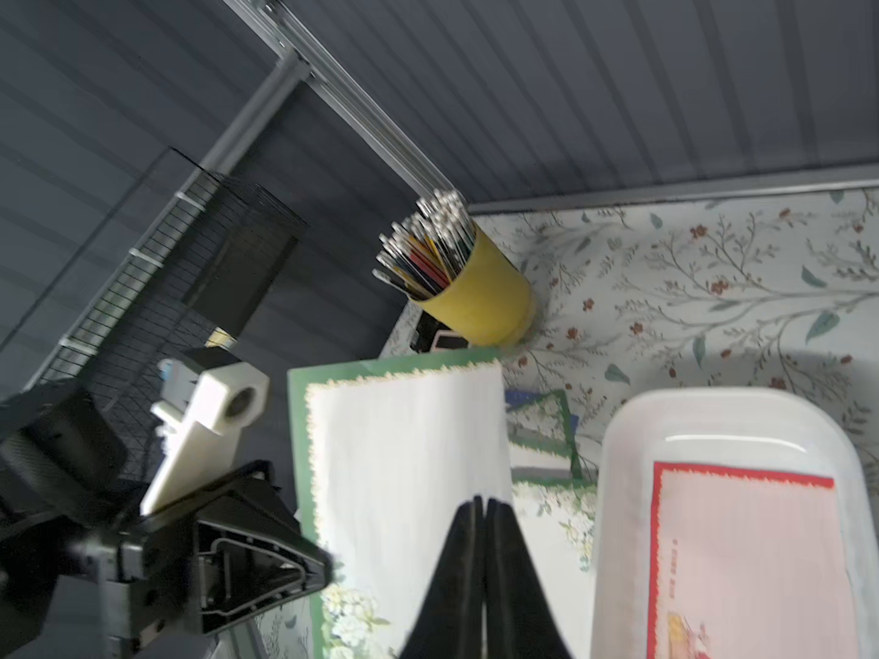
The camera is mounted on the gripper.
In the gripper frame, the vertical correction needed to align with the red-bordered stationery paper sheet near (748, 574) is 21.3 centimetres down.
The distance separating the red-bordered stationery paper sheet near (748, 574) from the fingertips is 30.5 centimetres.
